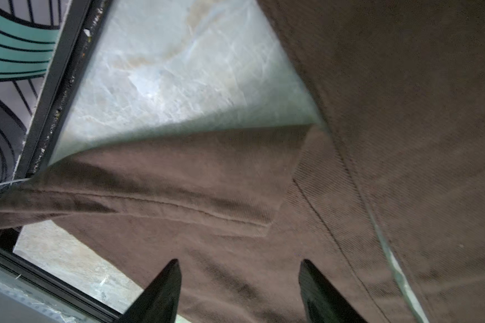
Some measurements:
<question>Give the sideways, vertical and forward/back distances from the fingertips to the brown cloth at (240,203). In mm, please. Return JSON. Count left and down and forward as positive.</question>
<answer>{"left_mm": -2, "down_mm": -12, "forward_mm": 33}</answer>
